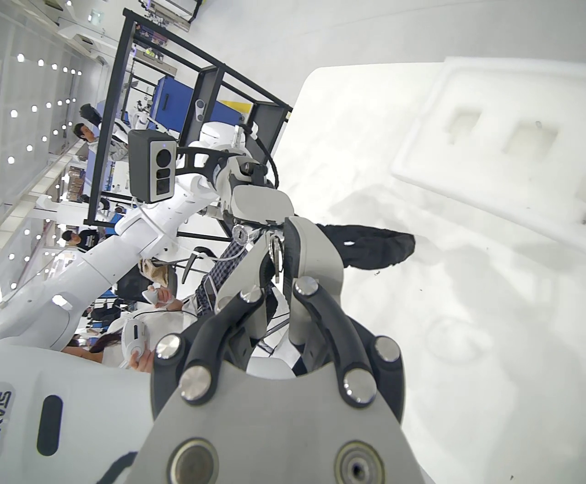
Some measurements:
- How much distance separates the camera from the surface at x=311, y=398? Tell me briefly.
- The surface at x=311, y=398 sits 5.4 centimetres from the camera.
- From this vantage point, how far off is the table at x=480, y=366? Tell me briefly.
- In this image, the depth of the table at x=480, y=366 is roughly 28.3 centimetres.
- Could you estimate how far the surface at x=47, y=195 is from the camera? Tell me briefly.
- The range from the camera to the surface at x=47, y=195 is 421.3 centimetres.
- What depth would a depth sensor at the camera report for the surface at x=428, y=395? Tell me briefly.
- Seen from the camera, the surface at x=428, y=395 lies at a depth of 32.5 centimetres.
